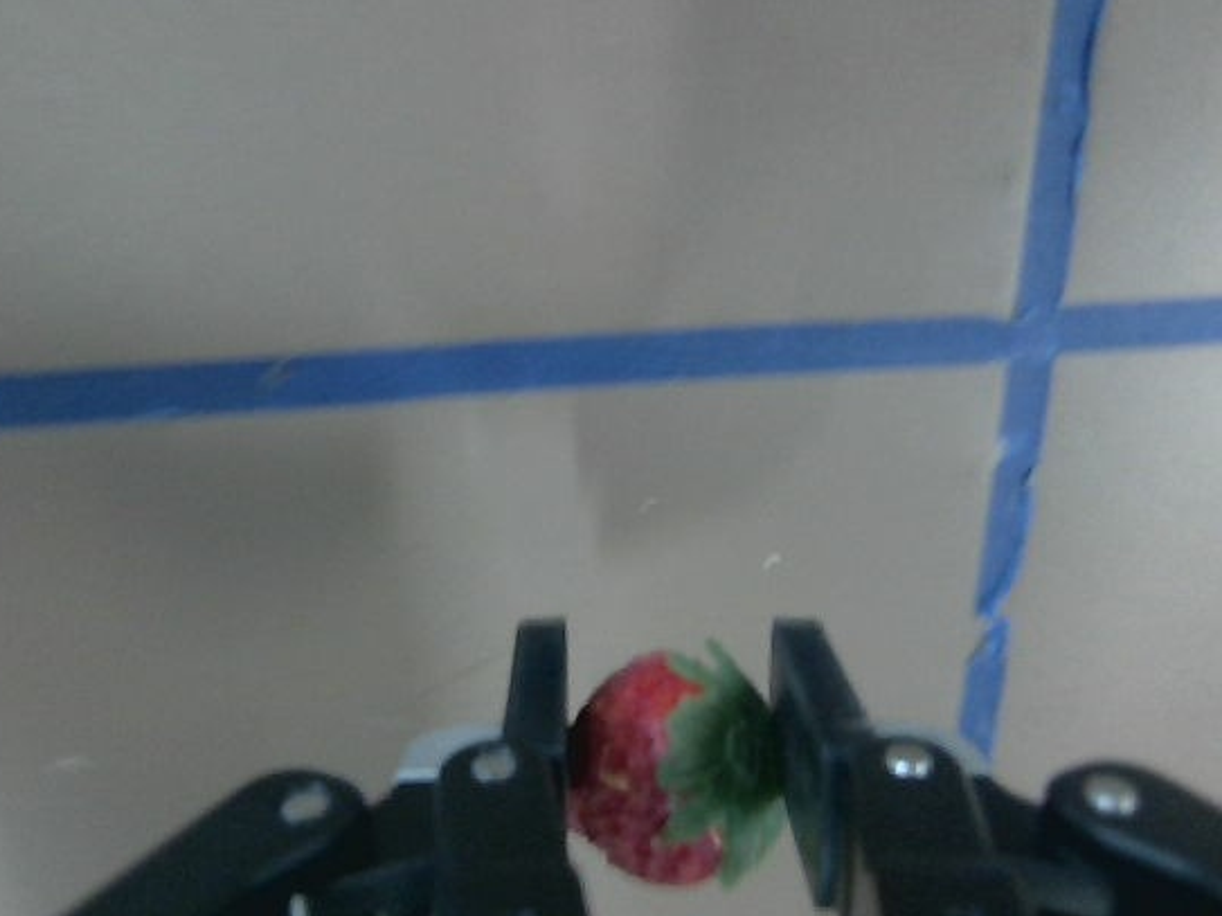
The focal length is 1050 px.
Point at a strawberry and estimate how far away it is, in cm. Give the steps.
Pixel: (676, 764)
Endpoints: (675, 653), (675, 883)
Size in pixels = 883 - 653 = 230 px
Actual size ≈ 3.1 cm
Depth = focal length · actual size / size in pixels = 1050 · 3.1 / 230 = 14.2 cm
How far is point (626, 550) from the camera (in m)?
0.196
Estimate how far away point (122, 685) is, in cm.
18.8
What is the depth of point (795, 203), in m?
0.177
